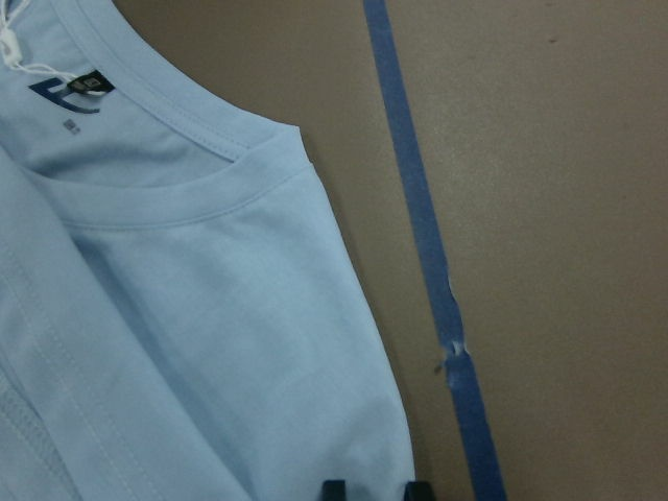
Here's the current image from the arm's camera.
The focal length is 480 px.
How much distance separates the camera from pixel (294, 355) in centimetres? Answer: 17.0cm
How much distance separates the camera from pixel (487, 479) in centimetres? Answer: 15.6cm
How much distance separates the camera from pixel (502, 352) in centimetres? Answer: 16.9cm
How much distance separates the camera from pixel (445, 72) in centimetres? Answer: 21.1cm
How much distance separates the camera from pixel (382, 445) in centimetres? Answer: 15.6cm
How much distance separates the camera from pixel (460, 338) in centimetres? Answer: 17.1cm
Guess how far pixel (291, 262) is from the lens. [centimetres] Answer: 18.3cm
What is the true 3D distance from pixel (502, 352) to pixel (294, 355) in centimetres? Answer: 7.3cm
